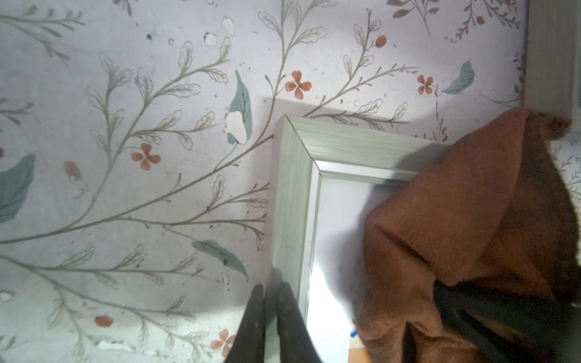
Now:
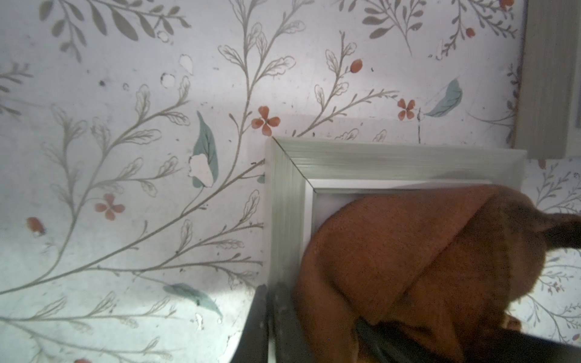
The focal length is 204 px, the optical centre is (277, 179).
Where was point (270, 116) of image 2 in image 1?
[302, 81]
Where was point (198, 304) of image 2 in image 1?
[225, 263]
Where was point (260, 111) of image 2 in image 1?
[294, 75]
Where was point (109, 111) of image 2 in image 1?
[154, 63]
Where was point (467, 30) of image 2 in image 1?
[478, 18]
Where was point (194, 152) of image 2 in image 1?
[230, 109]
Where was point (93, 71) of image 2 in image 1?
[142, 24]
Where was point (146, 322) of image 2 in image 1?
[172, 279]
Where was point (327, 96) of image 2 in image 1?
[355, 66]
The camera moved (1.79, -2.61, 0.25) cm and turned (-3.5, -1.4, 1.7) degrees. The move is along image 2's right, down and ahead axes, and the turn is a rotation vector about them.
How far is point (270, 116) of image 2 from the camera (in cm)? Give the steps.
In image 1: (302, 81)
Lens distortion: small
Without the rotation = (302, 81) rotated by (3.5, 1.4, -1.7) degrees = (305, 64)
Parallax in y = 64 − 116 = -52 px
Pixels from centre = 64 − 179 = -115 px
Depth = (focal length × move down − pixels from centre × move ahead) ÷ parallax = (204 × (-2.61) − (-115) × 0.25) ÷ (-52) = (-532.44 − (-28.75)) ÷ (-52) = -503.69 ÷ (-52) = 9.7 cm
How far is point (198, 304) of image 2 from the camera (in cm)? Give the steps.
In image 1: (225, 263)
Lens distortion: small, but non-square pixels can throw off triangulation
Estimated depth ≈ 10.6 cm
